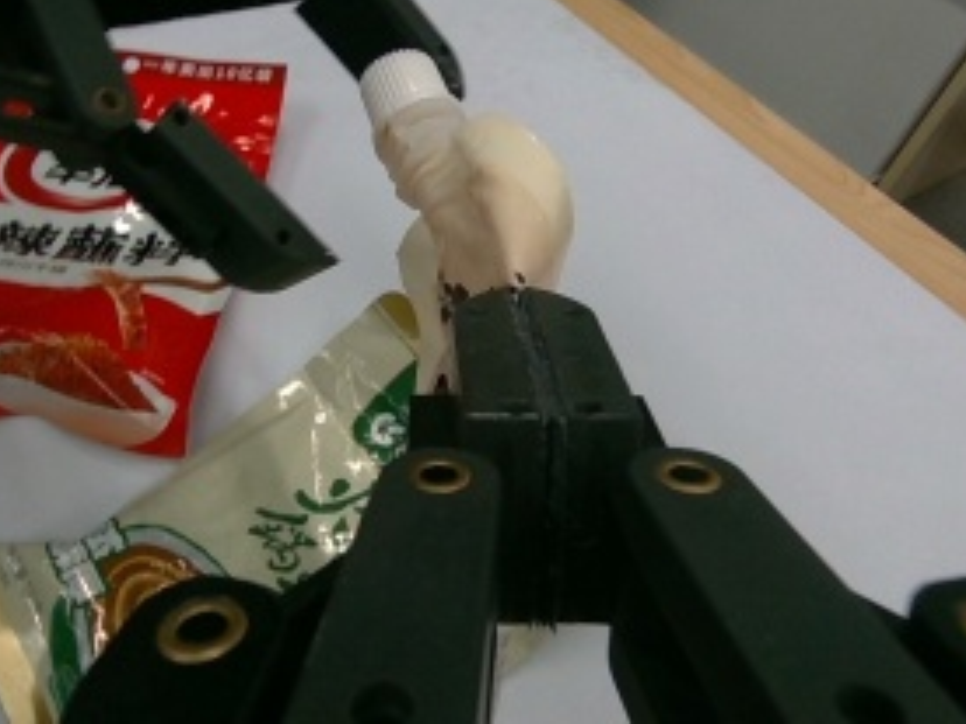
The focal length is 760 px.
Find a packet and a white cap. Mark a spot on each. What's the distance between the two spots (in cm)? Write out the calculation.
Packet: at (12, 302), depth ≈ 27.8 cm
White cap: at (404, 82), depth ≈ 16.7 cm
Gap in the image plane ≈ 15.8 cm
Depth gap = 27.8 - 16.7 = 11.1 cm
Distance = sqrt(gap in the image plane^2 + depth gap^2) = sqrt(15.8^2 + 11.1^2) = 19.3 cm
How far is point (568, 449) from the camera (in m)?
0.077
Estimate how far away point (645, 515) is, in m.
0.067
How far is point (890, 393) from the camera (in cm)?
34.4
